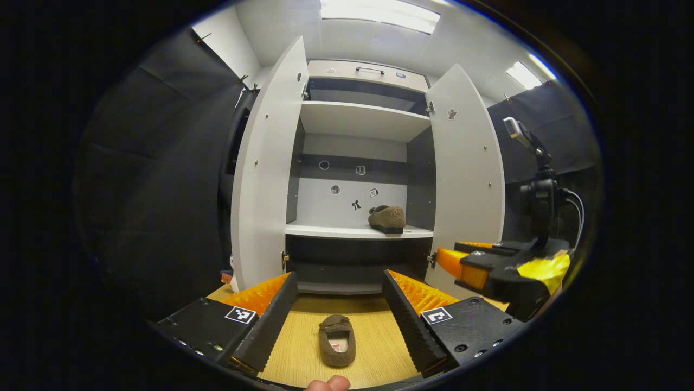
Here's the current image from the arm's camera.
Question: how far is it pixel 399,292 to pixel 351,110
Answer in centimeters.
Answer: approx. 59.5 centimeters

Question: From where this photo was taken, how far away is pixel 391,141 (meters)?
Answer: approx. 0.755 meters

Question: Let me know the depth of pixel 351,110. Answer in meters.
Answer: approx. 0.526 meters

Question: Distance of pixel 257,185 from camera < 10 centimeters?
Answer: nope

